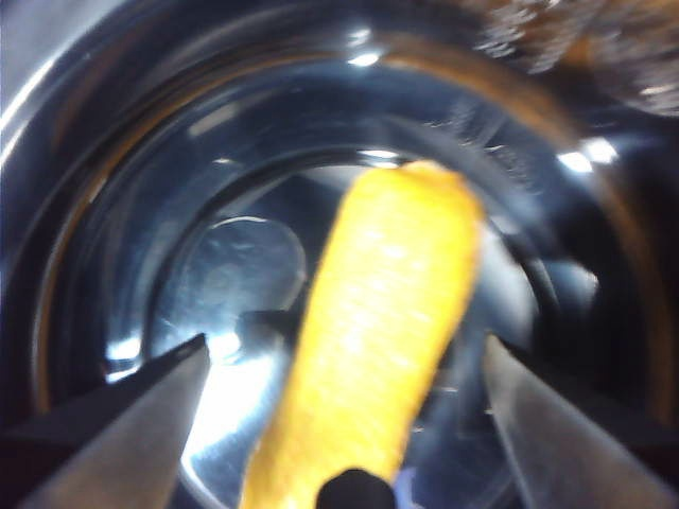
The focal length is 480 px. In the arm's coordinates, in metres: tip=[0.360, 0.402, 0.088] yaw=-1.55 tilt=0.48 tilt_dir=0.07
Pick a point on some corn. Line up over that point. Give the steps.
Corn: at (371, 329)
Spot straight below the gripper: (347, 345)
Offset right in the picture ≈ 0.005 m
Offset up in the picture ≈ 0.006 m
Picture right, in the arm's axes = (cos(yaw), sin(yaw)) = (cos(-1.55), sin(-1.55)) = (0.021, -1.000)
Picture up, in the arm's axes = (-sin(yaw), cos(yaw)) = (1.000, 0.021)
Move = offset right × picture right + offset up × picture up = 0.005 × (0.021, -1.000) + 0.006 × (1.000, 0.021) = (0.006, -0.005) m
Target = tip + move = (0.360, 0.402) + (0.006, -0.005) = (0.366, 0.397) m
Length of the move = √(0.006² + (-0.005)²) = 0.008 m
Lined up already (within 0.02 m)? 0.008 < 0.02, so yes
